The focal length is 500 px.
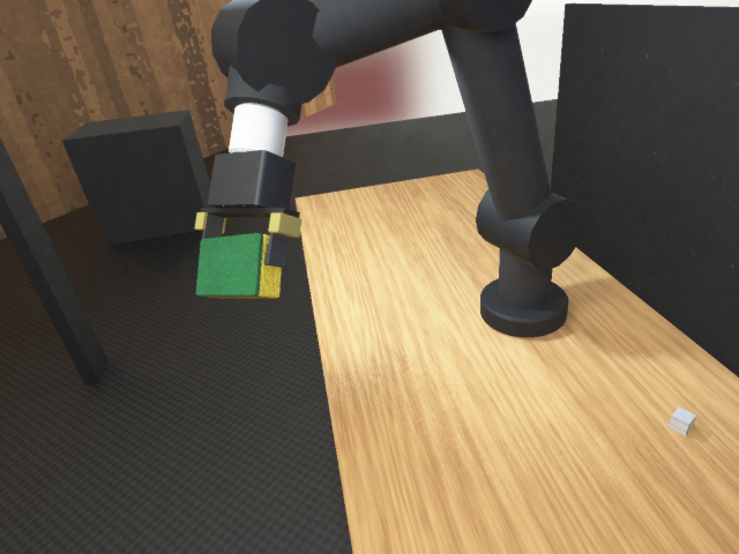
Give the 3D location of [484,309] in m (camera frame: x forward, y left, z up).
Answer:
(0.763, -0.179, -0.051)

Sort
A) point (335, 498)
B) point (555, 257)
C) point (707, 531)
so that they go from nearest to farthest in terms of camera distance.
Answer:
point (707, 531) < point (555, 257) < point (335, 498)

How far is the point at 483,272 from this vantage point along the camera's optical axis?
90.7cm

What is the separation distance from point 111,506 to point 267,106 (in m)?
1.27

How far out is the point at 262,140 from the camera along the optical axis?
51.0 cm

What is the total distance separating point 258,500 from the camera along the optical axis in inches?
51.19

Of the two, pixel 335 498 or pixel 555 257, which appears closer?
pixel 555 257

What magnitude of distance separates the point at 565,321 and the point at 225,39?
58.8 cm

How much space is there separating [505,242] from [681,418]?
30.2 centimetres

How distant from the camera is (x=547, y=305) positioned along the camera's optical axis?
0.74 metres

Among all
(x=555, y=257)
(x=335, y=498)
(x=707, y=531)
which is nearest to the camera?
(x=707, y=531)

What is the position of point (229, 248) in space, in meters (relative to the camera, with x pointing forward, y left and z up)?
(0.516, 0.142, 0.029)

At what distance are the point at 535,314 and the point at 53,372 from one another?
1.83 metres

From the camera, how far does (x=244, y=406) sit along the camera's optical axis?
160.4 cm

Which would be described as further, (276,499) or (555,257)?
(276,499)

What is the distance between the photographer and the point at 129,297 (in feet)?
7.55

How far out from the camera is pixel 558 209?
2.107ft

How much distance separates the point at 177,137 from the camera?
2617 millimetres

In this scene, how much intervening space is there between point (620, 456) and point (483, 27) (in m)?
0.48

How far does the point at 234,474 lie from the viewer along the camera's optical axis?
1.38 metres

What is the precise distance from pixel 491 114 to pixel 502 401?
353mm

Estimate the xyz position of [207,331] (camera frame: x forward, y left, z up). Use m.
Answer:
(1.993, 0.631, -0.214)

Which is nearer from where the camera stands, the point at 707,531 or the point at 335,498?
the point at 707,531
